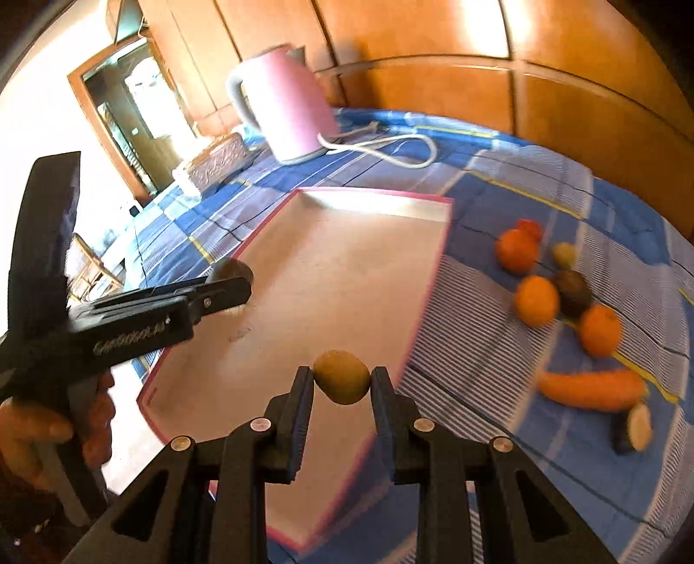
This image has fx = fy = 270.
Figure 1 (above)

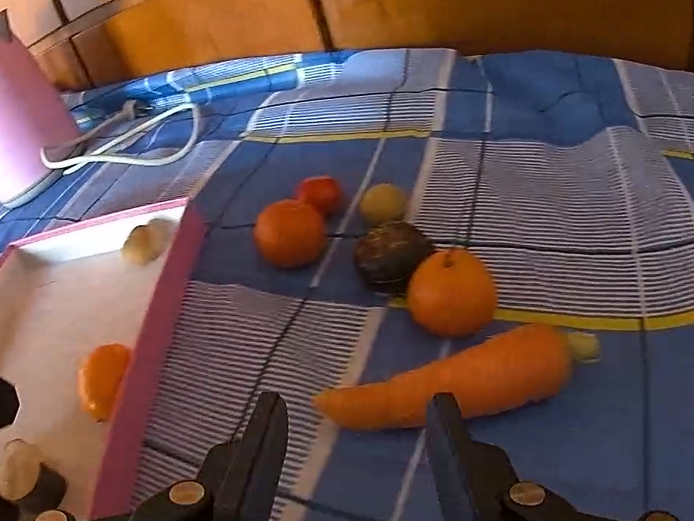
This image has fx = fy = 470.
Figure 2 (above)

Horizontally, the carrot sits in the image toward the right.
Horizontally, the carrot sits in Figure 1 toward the right.
